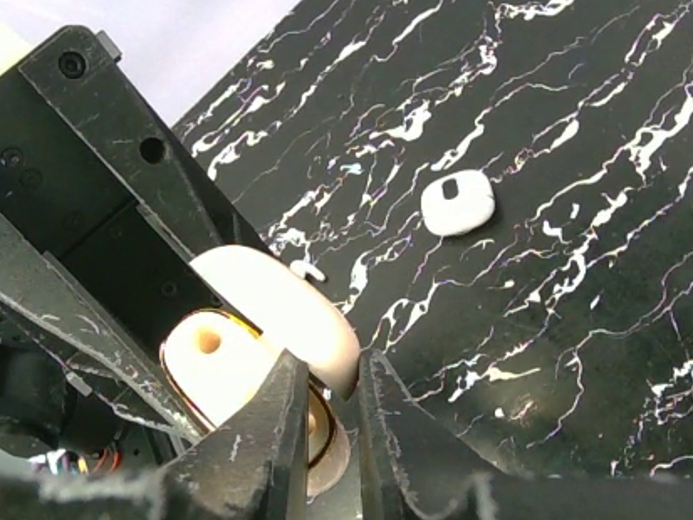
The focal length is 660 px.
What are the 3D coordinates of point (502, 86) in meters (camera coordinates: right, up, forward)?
(0.125, 0.139, 0.531)

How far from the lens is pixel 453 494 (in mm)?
69

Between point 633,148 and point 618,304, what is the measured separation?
0.376ft

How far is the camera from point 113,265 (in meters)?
0.212

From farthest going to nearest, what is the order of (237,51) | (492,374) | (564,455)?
(237,51), (492,374), (564,455)

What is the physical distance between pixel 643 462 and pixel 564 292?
0.384 ft

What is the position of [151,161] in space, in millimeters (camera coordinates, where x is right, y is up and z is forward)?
(-57, 28, 191)

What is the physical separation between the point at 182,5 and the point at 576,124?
1.407 feet

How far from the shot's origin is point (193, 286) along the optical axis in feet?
0.737

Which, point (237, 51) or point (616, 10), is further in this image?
point (237, 51)

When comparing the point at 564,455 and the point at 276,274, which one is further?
the point at 564,455

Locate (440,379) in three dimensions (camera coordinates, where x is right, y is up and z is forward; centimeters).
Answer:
(6.5, -8.4, 45.8)

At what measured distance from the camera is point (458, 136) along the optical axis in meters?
0.532

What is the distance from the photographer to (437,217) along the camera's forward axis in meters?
0.489

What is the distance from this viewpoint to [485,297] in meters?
0.467

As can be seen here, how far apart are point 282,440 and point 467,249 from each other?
401mm

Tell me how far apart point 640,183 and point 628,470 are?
18.9 centimetres

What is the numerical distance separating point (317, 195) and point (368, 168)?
5.1 cm

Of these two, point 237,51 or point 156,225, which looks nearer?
point 156,225

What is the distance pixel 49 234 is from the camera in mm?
201

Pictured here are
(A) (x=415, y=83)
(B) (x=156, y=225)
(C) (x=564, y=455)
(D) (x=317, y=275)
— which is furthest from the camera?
(A) (x=415, y=83)

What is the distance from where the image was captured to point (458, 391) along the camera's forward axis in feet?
1.471

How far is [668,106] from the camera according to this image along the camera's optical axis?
1.497 feet
